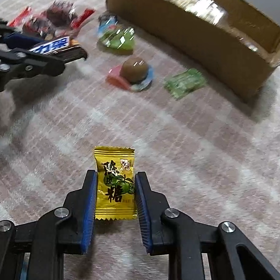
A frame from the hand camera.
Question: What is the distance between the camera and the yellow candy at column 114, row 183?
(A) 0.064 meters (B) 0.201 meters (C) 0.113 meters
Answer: (C) 0.113 meters

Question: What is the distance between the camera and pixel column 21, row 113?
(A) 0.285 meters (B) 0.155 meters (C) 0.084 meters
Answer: (B) 0.155 meters

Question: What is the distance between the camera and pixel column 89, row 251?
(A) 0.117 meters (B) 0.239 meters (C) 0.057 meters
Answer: (A) 0.117 meters

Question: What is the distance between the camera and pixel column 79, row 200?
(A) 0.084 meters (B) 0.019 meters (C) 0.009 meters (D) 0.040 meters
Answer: (A) 0.084 meters

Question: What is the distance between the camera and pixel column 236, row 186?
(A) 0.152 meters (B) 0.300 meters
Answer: (A) 0.152 meters

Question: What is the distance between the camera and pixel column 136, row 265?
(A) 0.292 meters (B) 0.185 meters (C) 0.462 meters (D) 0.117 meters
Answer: (D) 0.117 meters

